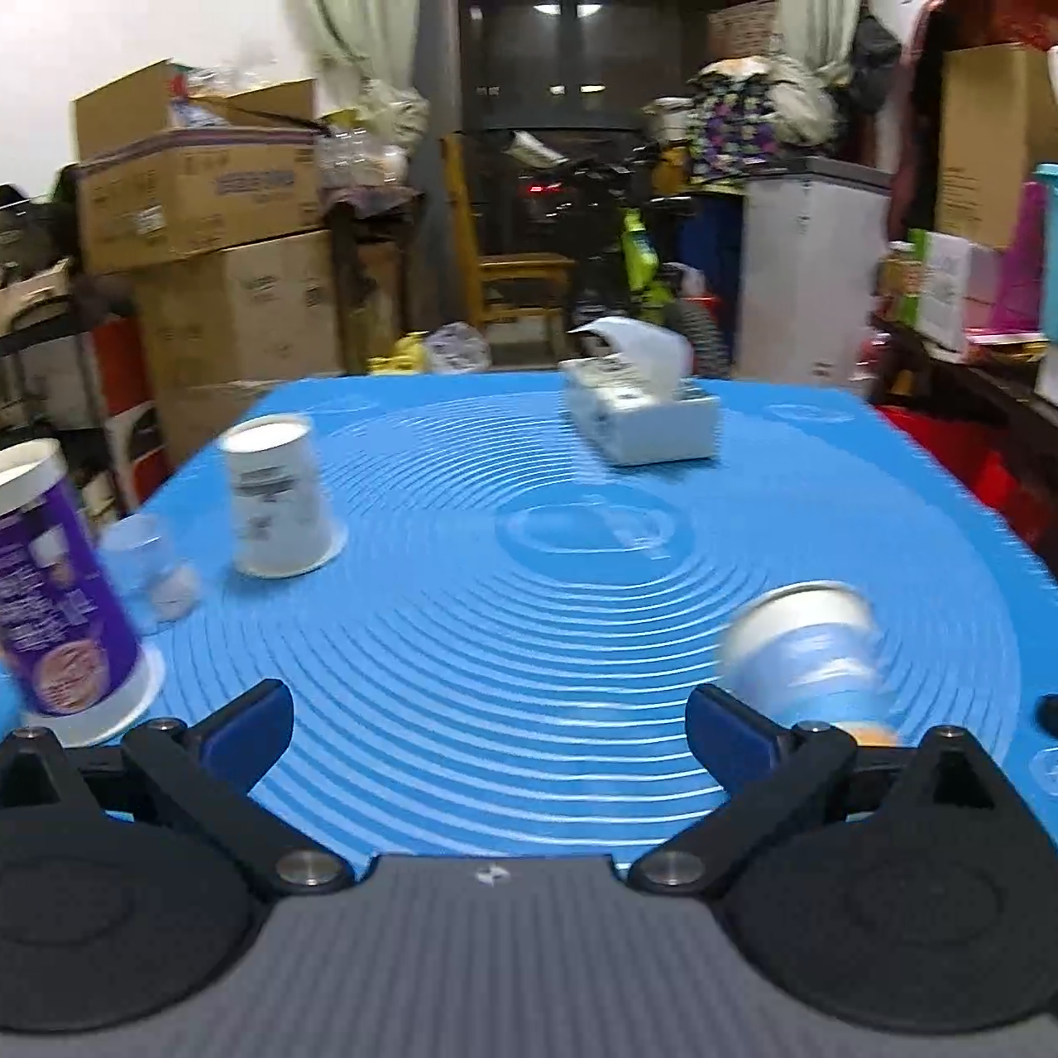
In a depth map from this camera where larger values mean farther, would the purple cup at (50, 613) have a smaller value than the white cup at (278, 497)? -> yes
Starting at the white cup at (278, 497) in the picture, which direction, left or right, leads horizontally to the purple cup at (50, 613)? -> left
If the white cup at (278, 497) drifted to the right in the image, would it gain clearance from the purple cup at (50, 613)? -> yes
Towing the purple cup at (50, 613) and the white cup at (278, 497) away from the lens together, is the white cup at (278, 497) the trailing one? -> no
